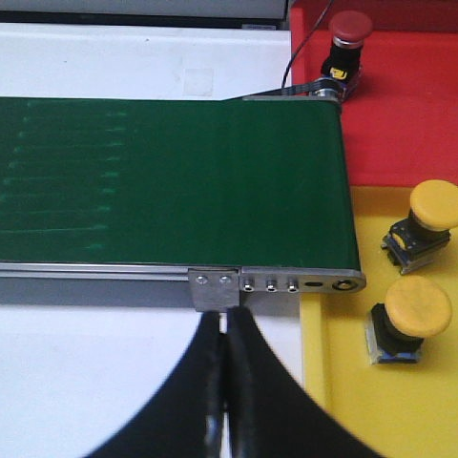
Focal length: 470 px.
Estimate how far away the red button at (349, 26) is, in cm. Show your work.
Real size: about 3.7 cm
Opposite edges: (329, 26), (372, 26)
Size in pixels = 372 - 329 = 43 px
Depth = focal length * real size / size in pixels = 470 * 3.7 / 43 = 40.4 cm
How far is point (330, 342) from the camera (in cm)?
34.1
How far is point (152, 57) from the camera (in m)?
0.52
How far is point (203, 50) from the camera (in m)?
0.52
